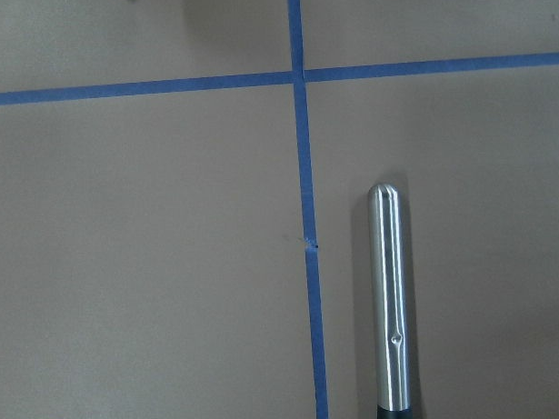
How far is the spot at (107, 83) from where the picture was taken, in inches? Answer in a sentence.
From the viewpoint of this photo, the spot at (107, 83) is 13.4 in away.

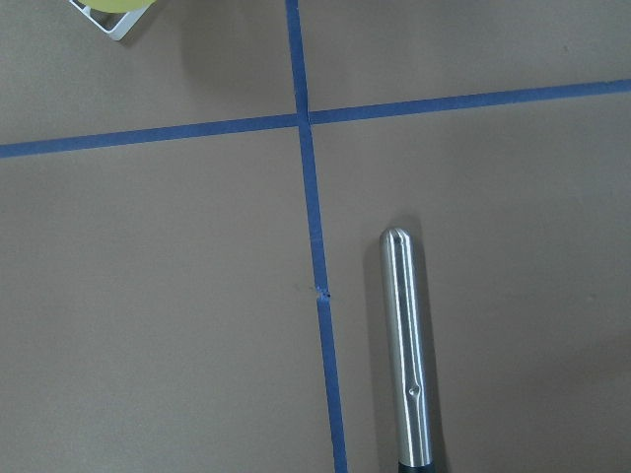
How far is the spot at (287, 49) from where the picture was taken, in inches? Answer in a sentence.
From the viewpoint of this photo, the spot at (287, 49) is 13.8 in away.

